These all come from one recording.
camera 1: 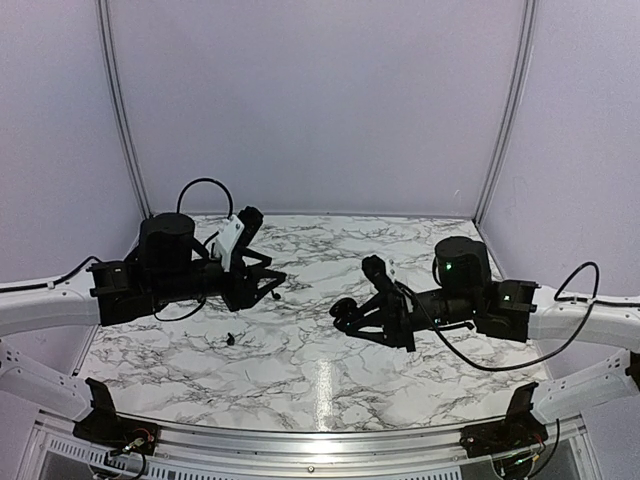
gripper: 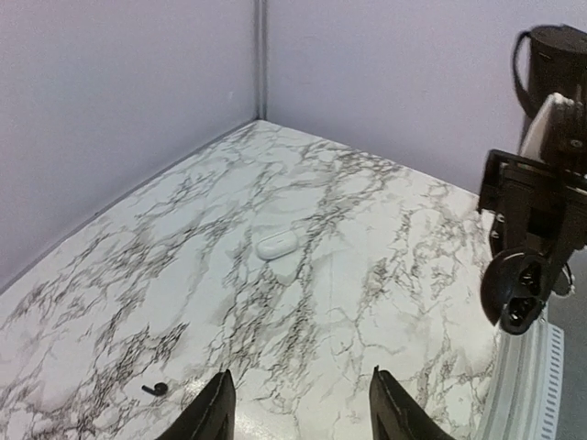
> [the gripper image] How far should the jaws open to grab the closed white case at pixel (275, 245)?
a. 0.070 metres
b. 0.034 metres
b
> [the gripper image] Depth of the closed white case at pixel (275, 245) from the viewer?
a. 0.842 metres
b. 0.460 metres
b
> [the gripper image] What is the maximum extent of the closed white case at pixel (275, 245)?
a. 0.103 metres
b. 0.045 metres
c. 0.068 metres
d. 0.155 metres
c
